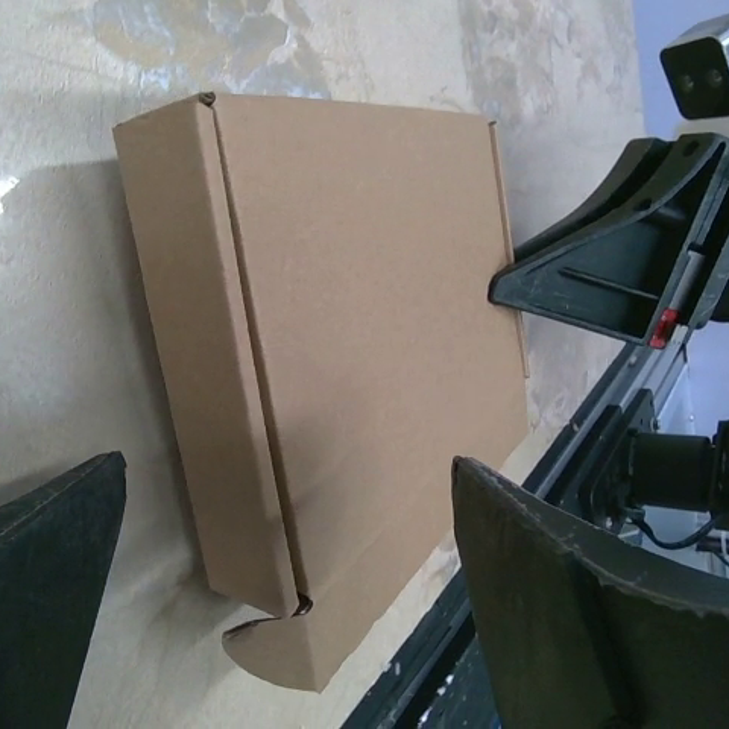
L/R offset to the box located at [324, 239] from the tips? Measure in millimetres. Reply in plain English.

Seen from the wrist camera, the box located at [324, 239] is offset from the fingertips by 10 millimetres right.

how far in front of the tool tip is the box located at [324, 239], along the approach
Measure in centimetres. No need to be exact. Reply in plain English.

Counting only the direction the gripper points, the box located at [324, 239] is ahead of the jaw tips by 6 centimetres.

